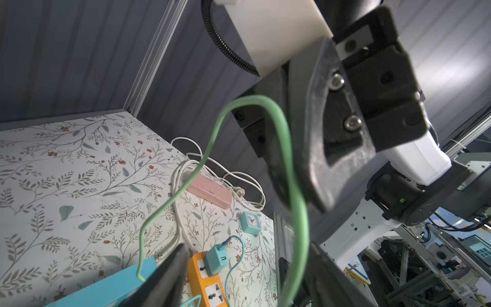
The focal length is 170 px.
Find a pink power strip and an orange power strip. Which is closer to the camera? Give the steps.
Pink power strip: pixel (203, 188), depth: about 55.0 cm
Orange power strip: pixel (198, 282), depth: about 7.5 cm
Comparison: 7.5 < 55.0
Closer to the camera: orange power strip
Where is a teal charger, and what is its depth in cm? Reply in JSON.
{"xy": [249, 220], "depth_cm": 58.0}
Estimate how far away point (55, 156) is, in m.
0.36
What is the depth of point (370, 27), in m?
0.09
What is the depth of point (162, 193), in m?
0.47
